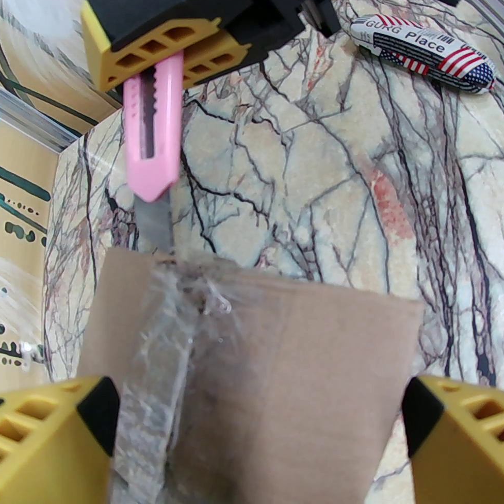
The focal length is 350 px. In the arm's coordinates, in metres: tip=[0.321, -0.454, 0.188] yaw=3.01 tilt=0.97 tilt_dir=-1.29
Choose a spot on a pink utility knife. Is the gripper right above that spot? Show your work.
Pink utility knife: at (152, 94)
Spot straight below the gripper: (361, 365)
Error right in the picture: about -0.031 m
Error up in the picture: about 0.108 m
Picture right, in the arm's axes = (cos(yaw), sin(yaw)) = (cos(3.01), sin(3.01)) = (-0.991, 0.131)
Picture up, in the arm's axes = (-sin(yaw), cos(yaw)) = (-0.131, -0.991)
Move = error right * picture right + error up * picture up = -0.031 * (-0.991, 0.131) + 0.108 * (-0.131, -0.991) = (0.017, -0.111) m
Target = tip + move = (0.321, -0.454) + (0.017, -0.111) = (0.338, -0.565) m
Length of the move = sqrt(0.017^2 + (-0.111)^2) = 0.112 m
Lined up (within 0.02 m)? 0.112 >= 0.02, so no
